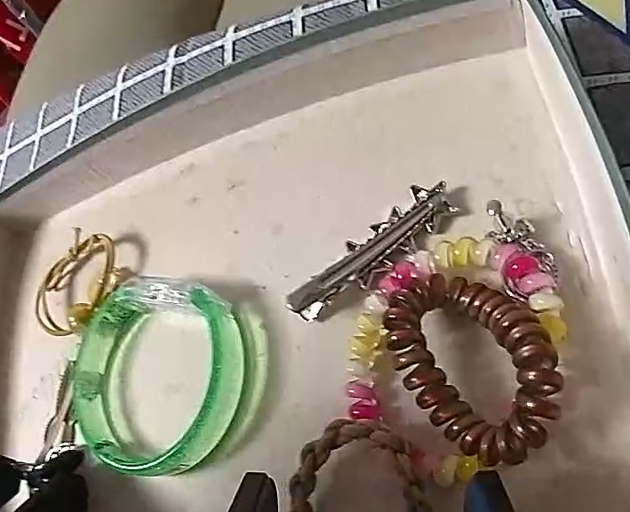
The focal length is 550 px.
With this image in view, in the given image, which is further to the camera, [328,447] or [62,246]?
[62,246]

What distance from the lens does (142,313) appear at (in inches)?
8.32

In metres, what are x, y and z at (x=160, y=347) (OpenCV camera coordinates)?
(-0.060, 0.033, 0.202)

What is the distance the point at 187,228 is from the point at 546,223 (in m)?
0.14

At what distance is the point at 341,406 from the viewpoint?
0.16 m

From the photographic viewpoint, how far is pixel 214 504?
16.6cm

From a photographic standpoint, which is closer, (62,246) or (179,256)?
(179,256)

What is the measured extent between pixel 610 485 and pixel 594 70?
0.15m

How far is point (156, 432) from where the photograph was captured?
0.19 meters

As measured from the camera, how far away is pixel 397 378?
157 millimetres

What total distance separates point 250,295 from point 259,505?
0.334ft

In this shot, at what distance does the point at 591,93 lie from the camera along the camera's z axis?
17.6cm

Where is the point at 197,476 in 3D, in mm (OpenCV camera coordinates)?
(-41, 73, 173)

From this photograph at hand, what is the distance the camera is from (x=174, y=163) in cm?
24.6

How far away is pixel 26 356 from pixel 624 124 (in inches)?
10.84

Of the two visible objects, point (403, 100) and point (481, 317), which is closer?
point (481, 317)

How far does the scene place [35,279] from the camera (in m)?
0.26

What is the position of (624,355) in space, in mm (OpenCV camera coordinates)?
(86, 25, 134)

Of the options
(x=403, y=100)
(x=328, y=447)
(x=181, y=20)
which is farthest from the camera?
(x=181, y=20)

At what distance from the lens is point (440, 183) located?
0.17 m

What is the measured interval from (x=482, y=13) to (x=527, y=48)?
0.03 meters

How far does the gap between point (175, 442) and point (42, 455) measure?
0.09m

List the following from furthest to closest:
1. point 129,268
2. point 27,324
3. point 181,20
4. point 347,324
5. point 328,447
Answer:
point 181,20 > point 27,324 > point 129,268 > point 347,324 > point 328,447
